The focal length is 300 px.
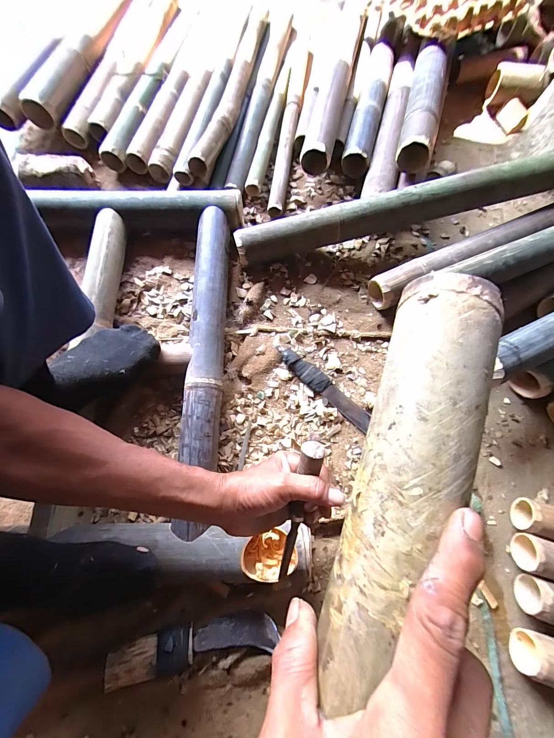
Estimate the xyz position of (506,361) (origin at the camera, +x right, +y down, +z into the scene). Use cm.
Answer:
(34.7, -1.1, 45.0)

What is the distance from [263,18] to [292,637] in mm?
1217

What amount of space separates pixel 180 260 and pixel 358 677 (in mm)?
674

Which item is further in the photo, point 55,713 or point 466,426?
point 55,713

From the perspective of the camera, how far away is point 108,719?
41.4 centimetres

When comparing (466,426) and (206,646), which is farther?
(206,646)

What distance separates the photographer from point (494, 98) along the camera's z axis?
0.762 metres

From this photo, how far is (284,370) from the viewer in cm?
57.1

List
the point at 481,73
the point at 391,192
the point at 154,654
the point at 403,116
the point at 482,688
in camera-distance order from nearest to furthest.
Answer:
the point at 482,688 < the point at 154,654 < the point at 391,192 < the point at 403,116 < the point at 481,73

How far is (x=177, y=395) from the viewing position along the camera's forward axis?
555mm

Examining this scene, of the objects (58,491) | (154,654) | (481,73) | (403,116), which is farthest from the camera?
(481,73)

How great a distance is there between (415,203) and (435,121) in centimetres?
19.8

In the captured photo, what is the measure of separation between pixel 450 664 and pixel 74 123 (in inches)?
38.67

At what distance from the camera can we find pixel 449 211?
0.598m

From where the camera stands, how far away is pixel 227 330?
59.3 centimetres

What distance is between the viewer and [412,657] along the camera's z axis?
0.125m

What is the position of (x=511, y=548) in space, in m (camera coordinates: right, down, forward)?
(0.382, 0.293, 0.485)

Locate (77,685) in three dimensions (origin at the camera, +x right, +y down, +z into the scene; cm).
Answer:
(-27.4, 43.4, 40.7)

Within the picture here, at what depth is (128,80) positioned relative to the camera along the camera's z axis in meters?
0.677

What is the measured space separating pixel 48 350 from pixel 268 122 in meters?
0.717

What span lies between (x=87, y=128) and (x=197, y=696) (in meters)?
1.075

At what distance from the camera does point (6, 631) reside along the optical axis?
9.92 inches

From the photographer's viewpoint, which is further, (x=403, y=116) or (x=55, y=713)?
(x=403, y=116)
